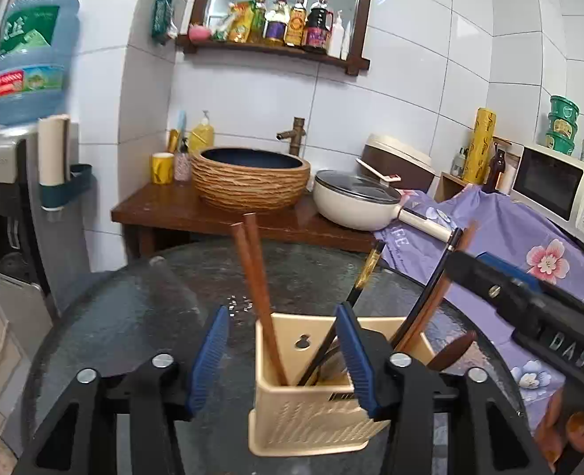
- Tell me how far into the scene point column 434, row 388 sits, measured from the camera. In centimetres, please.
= 6.2
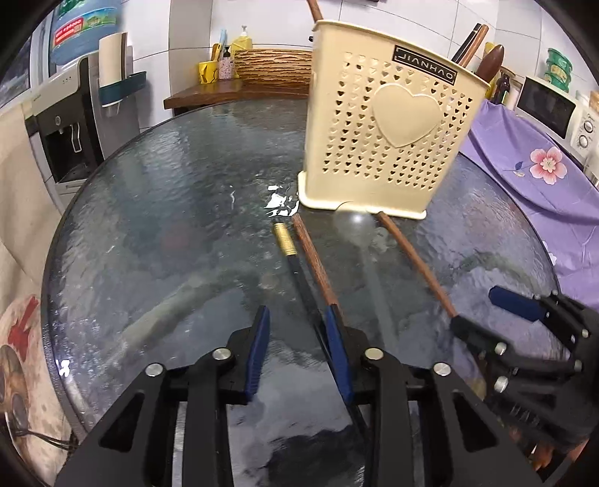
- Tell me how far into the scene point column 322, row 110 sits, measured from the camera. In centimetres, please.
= 13.6
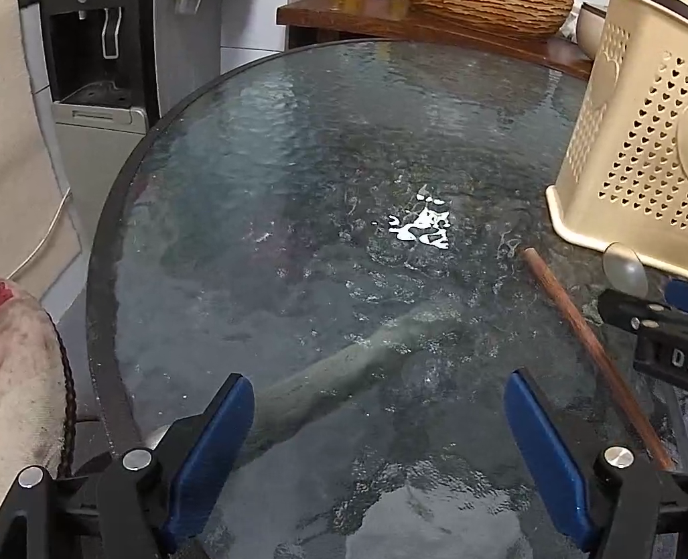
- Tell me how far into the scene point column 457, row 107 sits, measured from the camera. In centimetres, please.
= 36.4
